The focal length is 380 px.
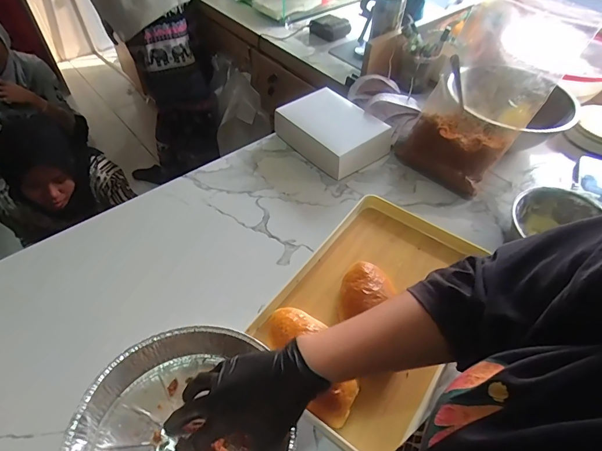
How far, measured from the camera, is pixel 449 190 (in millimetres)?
691

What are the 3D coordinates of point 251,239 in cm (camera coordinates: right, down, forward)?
(-8.0, 2.2, 61.5)

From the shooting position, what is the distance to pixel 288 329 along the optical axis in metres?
0.47

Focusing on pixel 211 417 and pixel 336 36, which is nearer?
pixel 211 417

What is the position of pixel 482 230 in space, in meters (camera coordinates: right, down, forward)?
(0.303, 0.008, 0.628)

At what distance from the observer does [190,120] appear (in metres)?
1.34

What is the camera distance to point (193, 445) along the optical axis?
1.124ft

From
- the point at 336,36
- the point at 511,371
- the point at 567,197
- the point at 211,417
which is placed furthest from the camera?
the point at 336,36

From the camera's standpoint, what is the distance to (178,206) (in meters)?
0.66

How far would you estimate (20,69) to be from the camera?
1.52 metres

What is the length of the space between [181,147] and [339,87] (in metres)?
0.84

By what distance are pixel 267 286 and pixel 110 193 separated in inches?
33.79

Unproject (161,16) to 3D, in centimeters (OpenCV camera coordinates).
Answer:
(-43.2, -64.9, 117.0)

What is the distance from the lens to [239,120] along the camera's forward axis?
4.442ft

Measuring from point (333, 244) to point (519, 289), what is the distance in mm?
341

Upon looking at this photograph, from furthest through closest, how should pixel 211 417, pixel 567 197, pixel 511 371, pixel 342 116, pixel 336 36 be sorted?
1. pixel 336 36
2. pixel 342 116
3. pixel 567 197
4. pixel 211 417
5. pixel 511 371

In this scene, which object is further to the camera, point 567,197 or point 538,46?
point 538,46

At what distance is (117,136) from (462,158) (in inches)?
78.09

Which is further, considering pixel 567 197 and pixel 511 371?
pixel 567 197

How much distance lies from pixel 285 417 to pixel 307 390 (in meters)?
0.03

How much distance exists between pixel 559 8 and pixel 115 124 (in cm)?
222.3

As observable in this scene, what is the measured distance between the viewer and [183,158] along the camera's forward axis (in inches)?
61.93

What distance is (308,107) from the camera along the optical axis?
77.5 centimetres
